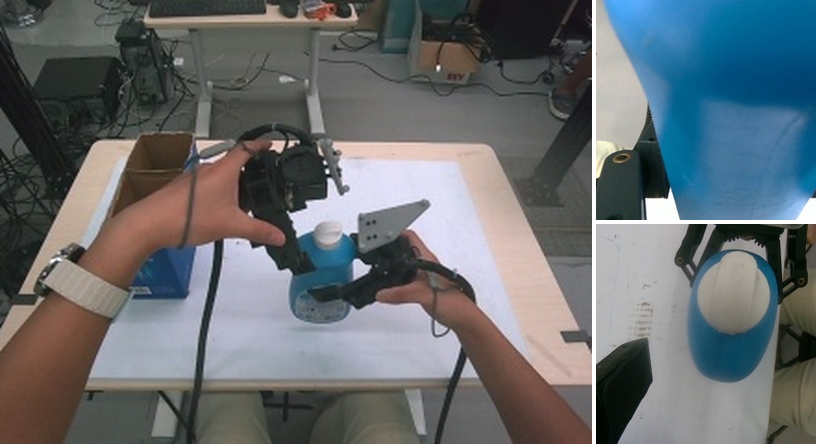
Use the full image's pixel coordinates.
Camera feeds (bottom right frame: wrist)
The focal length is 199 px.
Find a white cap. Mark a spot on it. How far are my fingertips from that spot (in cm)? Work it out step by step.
Where the fingertips would meet: at (733, 345), depth: about 11.2 cm
White cap: at (733, 293), depth: about 8.9 cm
Ahead = object depth - fingertip depth = 8.9 - 11.2 = -2.3 cm
Right of the fingertips: about -0.3 cm
Down from the fingertips: about -2.5 cm
Total distance = sqrt(ahead^2 + right^2 + down^2) = sqrt((-2.3)^2 + (-0.3)^2 + (-2.5)^2) = 3.4 cm
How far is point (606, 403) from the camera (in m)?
0.063
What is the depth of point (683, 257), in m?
0.159
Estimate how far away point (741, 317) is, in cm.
9.3
